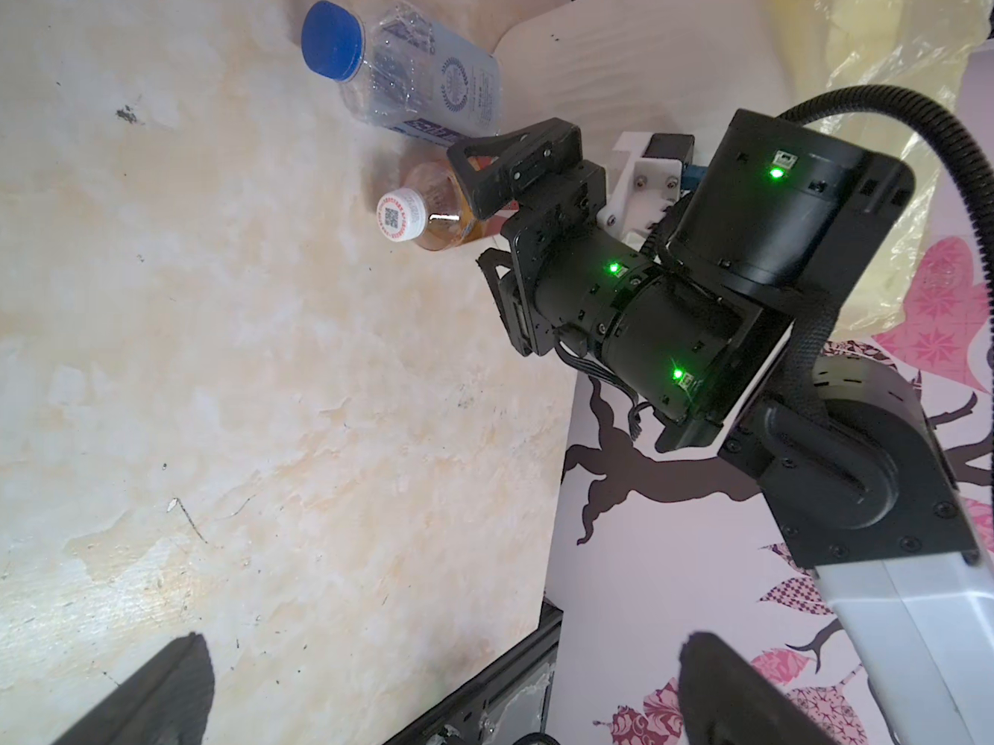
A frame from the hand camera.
What's the minimum gripper opening that fits around the blue cap seen at (330, 24)? (Unit: inches)
1.3 inches.
From where this photo was taken, how far away is the blue-capped bottle seen at (420, 80)? (Unit: inches)
11.7 inches.
